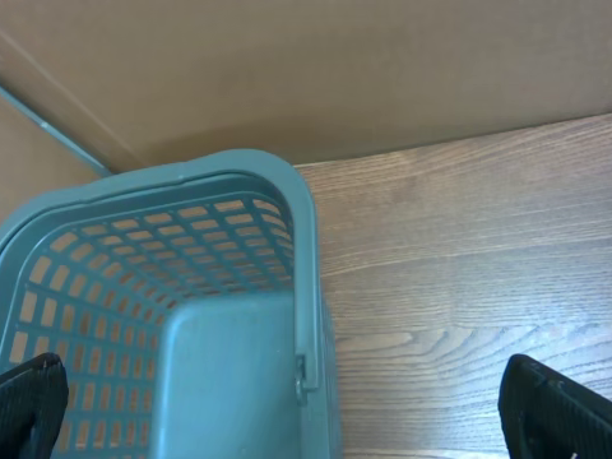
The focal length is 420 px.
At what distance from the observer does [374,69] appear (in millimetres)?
495

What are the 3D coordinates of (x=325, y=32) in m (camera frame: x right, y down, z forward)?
(0.021, -0.213, 0.450)

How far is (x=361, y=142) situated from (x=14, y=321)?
479 mm

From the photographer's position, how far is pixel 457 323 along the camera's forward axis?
0.493 meters

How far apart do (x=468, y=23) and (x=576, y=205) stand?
251 mm

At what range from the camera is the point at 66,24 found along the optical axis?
0.453 metres

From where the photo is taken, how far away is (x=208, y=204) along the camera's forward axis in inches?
13.74

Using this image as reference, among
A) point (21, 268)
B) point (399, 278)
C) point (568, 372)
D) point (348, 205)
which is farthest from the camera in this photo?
point (348, 205)

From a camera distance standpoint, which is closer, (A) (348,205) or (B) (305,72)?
(B) (305,72)

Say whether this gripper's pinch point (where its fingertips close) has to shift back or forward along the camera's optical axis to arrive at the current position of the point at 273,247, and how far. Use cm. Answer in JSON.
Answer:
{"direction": "forward", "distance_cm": 31.1}

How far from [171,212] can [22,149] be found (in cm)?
40.1

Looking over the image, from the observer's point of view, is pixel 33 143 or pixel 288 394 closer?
pixel 288 394

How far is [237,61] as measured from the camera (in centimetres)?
49.2

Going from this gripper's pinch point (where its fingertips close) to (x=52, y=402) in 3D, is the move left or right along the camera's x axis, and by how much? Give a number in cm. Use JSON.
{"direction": "left", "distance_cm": 4.8}

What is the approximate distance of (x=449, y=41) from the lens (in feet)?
1.494

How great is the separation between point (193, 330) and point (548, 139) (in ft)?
1.744

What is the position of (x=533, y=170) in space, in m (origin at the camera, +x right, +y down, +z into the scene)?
(0.286, -0.075, 0.543)

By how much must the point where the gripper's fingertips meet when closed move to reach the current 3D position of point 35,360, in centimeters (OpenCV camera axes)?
(-5.0, -0.6, -1.1)

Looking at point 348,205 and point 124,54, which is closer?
point 124,54

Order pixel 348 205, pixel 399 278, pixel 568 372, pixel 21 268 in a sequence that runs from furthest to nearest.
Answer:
pixel 348 205 → pixel 399 278 → pixel 568 372 → pixel 21 268

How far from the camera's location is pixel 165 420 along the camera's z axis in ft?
1.681

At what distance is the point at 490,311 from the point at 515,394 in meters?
0.442

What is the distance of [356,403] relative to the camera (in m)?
0.485

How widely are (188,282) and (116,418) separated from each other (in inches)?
6.77

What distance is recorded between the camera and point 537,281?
19.25 inches

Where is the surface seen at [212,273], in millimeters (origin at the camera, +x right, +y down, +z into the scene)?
(-113, 53, 491)

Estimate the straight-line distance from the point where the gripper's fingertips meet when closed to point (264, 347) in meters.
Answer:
0.446
